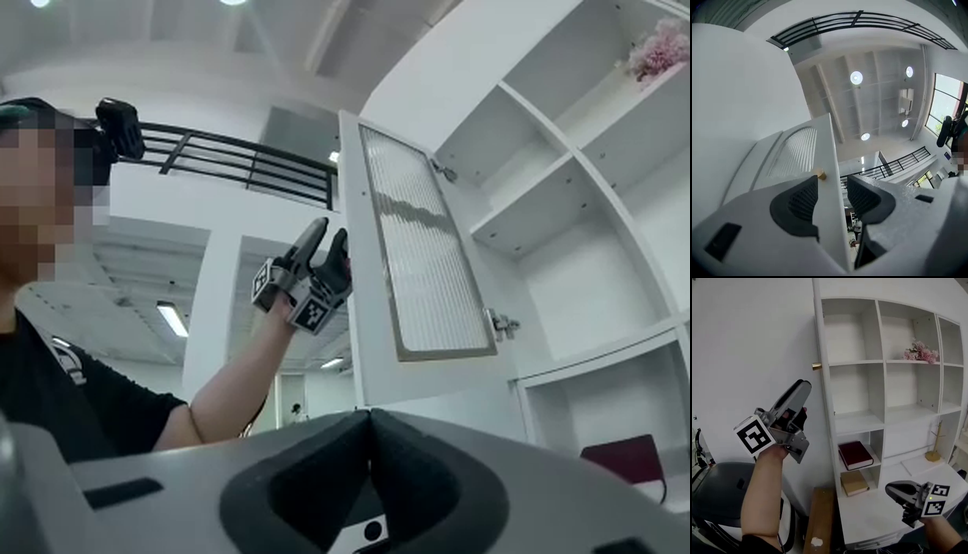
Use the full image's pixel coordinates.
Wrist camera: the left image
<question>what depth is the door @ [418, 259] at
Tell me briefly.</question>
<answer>Around 38.0 cm.</answer>
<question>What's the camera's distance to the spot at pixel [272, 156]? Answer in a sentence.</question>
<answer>It's roughly 250.0 cm from the lens.</answer>
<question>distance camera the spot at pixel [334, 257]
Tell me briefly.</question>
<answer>39.7 cm from the camera.</answer>
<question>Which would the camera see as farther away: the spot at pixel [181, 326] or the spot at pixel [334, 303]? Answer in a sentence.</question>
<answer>My answer is the spot at pixel [181, 326].</answer>
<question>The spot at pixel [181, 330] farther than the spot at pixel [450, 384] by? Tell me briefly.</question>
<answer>By about 268.1 cm.</answer>
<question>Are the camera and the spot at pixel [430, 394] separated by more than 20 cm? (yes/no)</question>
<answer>yes</answer>
